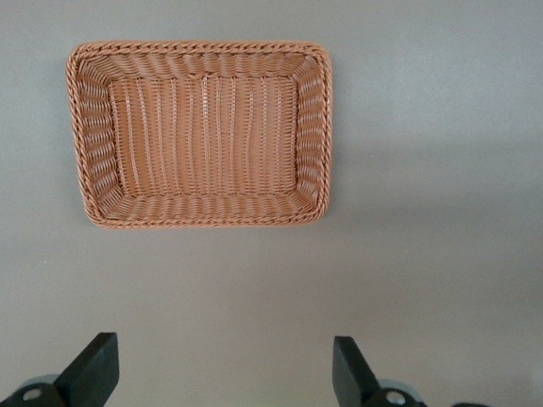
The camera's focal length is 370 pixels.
**Question:** What's the approach distance from the fingertips to the wicker basket at (200,45)?
1) 0.561m
2) 0.322m
**Answer:** 2

**Question:** Could you tell me the side and height adjustment to line the gripper up with the wicker basket at (200,45)?
1) left 0.052m and down 0.253m
2) right 0.052m and up 0.253m
3) left 0.052m and up 0.253m
4) right 0.052m and down 0.253m
**Answer:** 3

